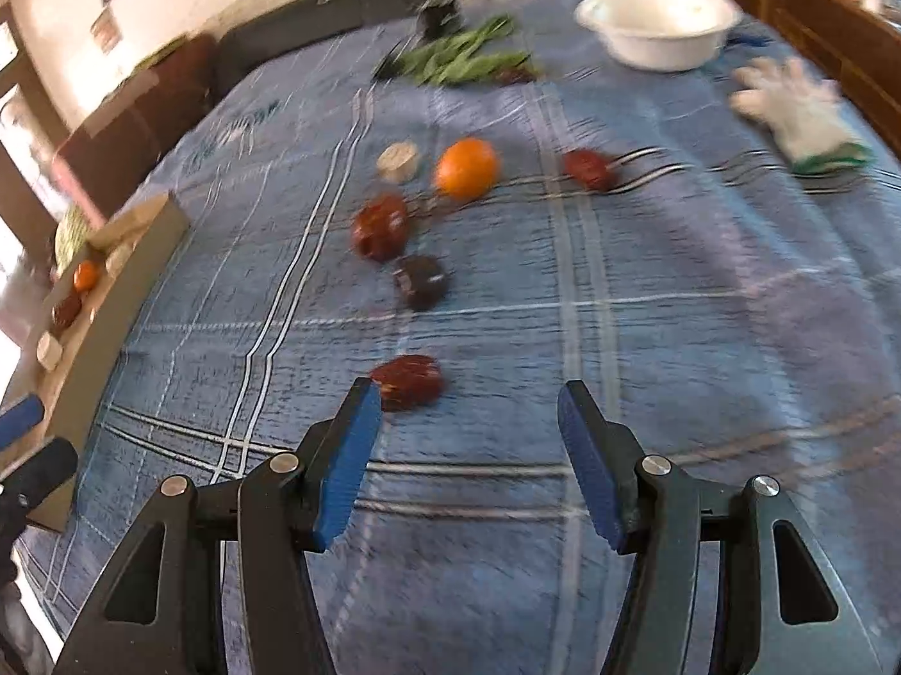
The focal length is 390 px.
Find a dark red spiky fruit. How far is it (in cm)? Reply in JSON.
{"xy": [408, 382], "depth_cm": 14.4}
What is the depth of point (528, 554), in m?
0.104
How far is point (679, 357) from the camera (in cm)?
13.5
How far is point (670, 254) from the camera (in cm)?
16.6
